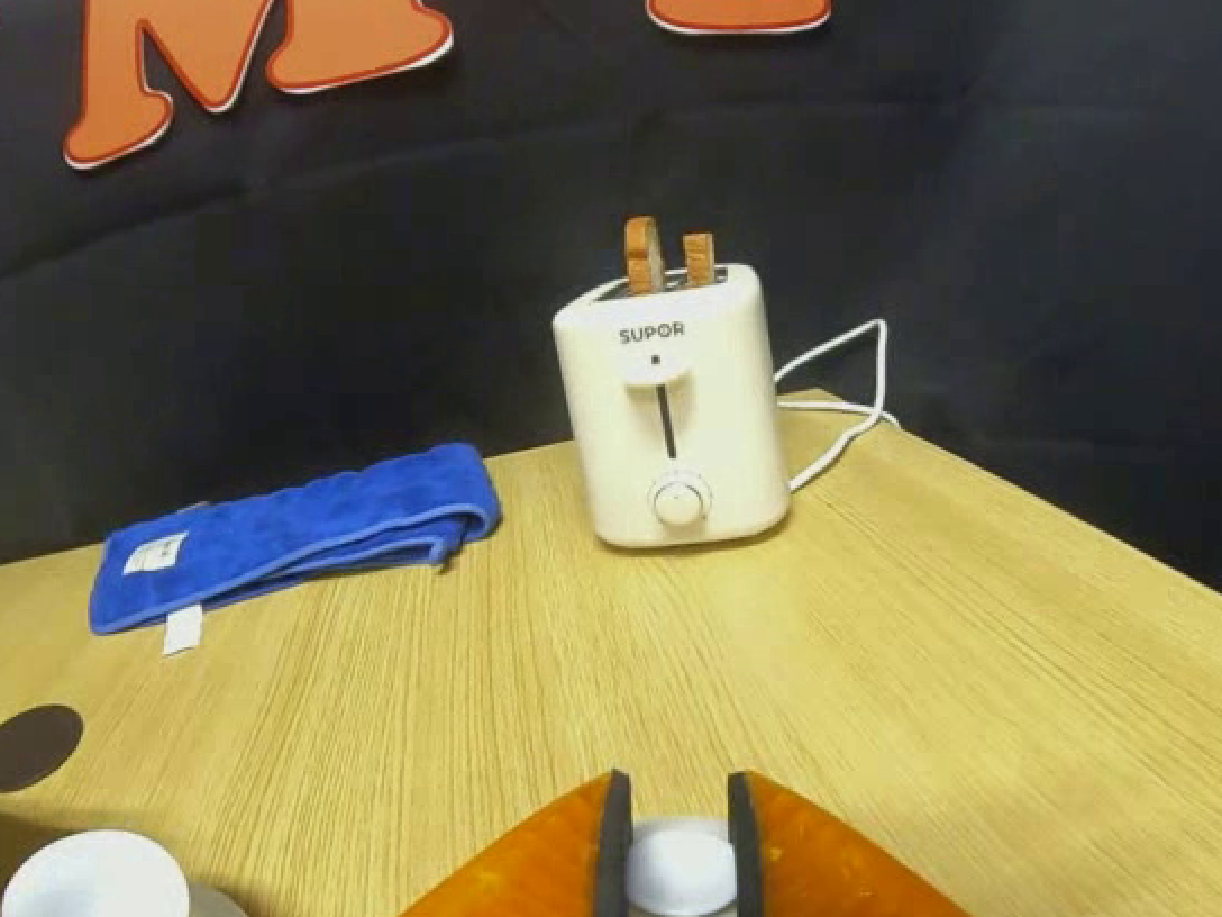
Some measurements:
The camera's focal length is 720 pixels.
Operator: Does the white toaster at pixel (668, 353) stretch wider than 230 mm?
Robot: no
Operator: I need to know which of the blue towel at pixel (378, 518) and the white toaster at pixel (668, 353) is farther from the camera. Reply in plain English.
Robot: Probably the blue towel.
